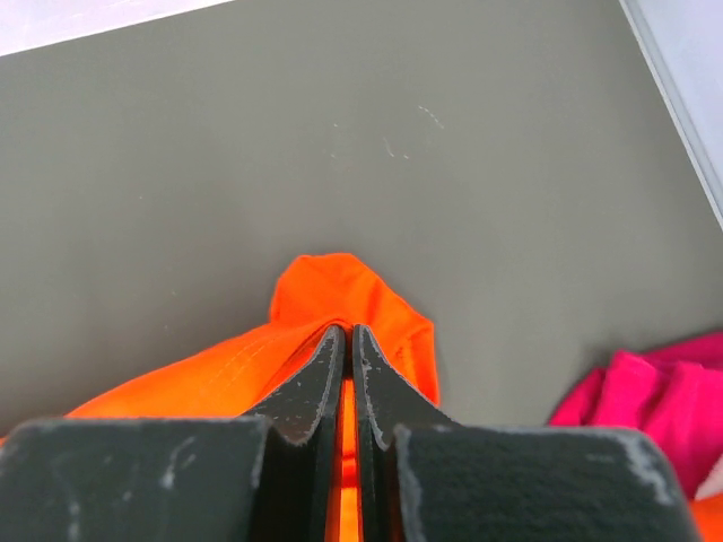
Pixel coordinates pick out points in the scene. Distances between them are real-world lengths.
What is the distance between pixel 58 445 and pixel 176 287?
348mm

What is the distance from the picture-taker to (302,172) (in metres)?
0.375

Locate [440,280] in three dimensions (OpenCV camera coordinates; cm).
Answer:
(6.4, 0.5, 36.1)

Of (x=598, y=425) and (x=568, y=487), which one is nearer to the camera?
(x=568, y=487)

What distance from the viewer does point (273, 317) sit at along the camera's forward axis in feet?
1.136

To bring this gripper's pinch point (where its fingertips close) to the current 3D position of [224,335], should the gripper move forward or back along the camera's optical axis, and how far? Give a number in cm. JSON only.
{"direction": "forward", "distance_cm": 20.1}

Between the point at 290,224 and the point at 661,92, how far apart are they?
0.364m

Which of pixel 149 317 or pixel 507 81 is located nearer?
pixel 149 317

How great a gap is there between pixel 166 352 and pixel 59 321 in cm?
9.1

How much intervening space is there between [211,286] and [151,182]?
0.105 m

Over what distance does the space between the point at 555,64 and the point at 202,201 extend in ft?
1.102

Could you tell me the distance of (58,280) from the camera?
0.356 meters

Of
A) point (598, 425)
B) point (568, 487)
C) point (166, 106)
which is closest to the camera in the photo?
point (568, 487)

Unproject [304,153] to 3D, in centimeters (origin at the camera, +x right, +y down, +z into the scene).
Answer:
(-4.9, -10.4, 37.9)

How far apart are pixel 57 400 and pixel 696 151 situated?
1.971 feet

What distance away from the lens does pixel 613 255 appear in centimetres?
36.6

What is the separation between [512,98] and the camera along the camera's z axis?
391 mm

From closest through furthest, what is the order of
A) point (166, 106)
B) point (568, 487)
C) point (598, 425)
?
point (568, 487), point (598, 425), point (166, 106)

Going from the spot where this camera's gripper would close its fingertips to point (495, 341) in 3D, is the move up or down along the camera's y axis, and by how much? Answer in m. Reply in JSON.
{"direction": "down", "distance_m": 0.033}

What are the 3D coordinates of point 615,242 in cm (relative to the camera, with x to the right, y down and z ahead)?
(21.3, -2.7, 36.9)

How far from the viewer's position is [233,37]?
39.7cm

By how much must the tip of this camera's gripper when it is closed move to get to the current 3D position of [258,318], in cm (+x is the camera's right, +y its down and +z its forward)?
(-7.9, 1.5, 20.4)

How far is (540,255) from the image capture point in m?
0.365

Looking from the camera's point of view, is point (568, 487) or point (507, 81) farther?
point (507, 81)

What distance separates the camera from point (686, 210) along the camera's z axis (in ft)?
1.228

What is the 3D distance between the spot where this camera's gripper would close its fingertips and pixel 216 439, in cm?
11.7

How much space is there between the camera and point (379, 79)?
0.392m
